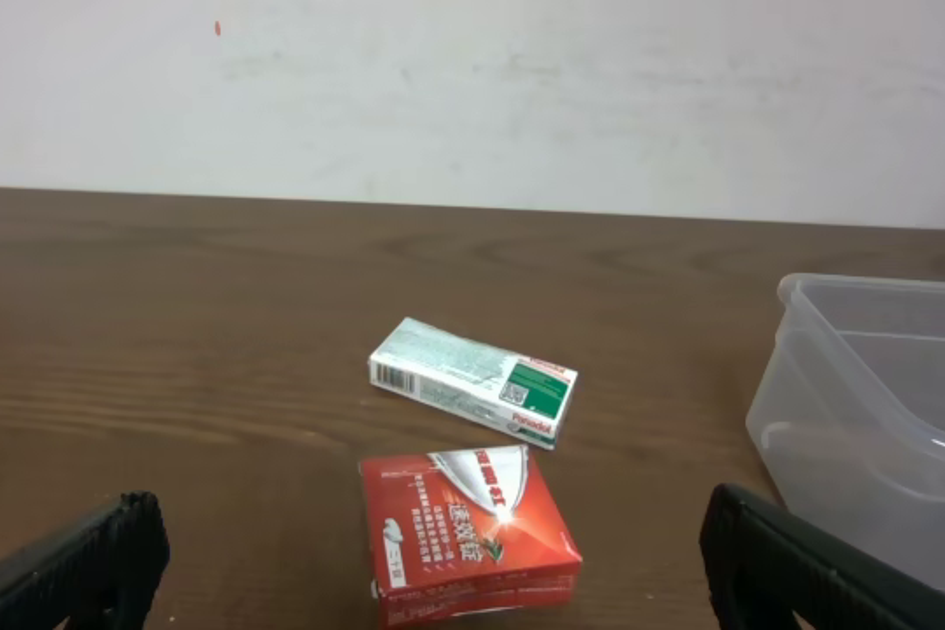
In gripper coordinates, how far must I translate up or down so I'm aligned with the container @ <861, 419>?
7.2 centimeters down
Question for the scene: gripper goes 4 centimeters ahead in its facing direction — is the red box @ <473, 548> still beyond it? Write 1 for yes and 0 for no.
1
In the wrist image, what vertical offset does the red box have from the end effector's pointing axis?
11.7 centimeters down
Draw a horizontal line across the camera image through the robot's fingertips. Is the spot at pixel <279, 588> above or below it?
below
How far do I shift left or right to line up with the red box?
2.2 centimeters right
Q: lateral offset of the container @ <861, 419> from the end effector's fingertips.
18.8 centimeters right
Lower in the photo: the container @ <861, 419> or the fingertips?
the fingertips
